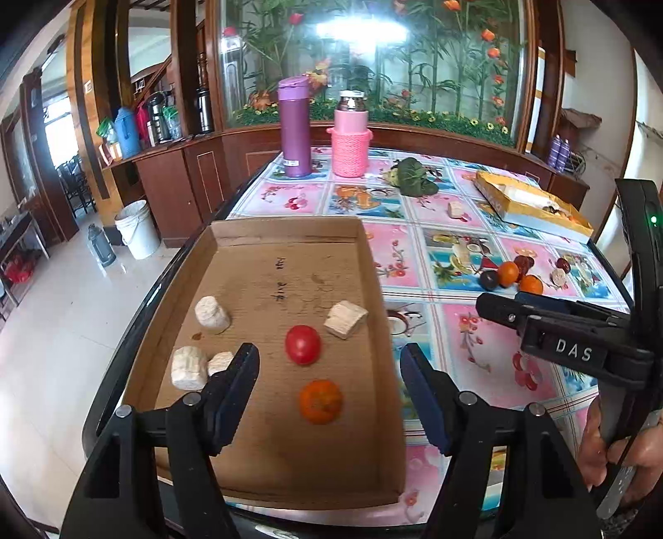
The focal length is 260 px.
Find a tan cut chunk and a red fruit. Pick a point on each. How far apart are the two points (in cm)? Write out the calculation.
Tan cut chunk: at (344, 317), depth ≈ 21.6 cm
Red fruit: at (302, 339), depth ≈ 19.8 cm
Difference in the image plane ≈ 3.7 cm
Depth difference = 21.6 - 19.8 = 1.8 cm
Straight-line distance = sqrt(difference in the image plane^2 + depth difference^2) = sqrt(3.7^2 + 1.8^2) = 4.1 cm
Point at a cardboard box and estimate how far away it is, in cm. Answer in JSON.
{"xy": [277, 274], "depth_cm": 29.1}
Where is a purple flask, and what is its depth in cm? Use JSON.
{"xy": [293, 90], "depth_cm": 39.1}
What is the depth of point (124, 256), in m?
1.59
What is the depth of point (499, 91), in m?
0.94
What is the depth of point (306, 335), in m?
0.20
